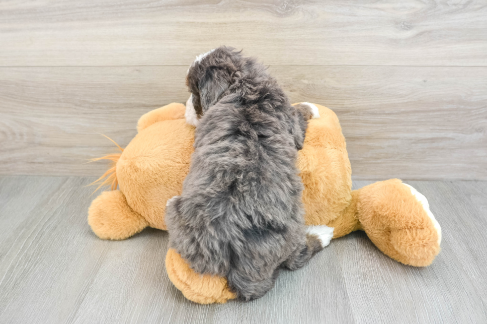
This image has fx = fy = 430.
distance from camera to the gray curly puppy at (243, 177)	49.0 cm
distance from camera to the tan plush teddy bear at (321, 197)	58.0 cm
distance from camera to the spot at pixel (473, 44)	66.5 cm
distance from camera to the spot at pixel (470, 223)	66.5 cm
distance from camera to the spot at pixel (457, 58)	67.4 cm
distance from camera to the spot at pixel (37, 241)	64.4 cm
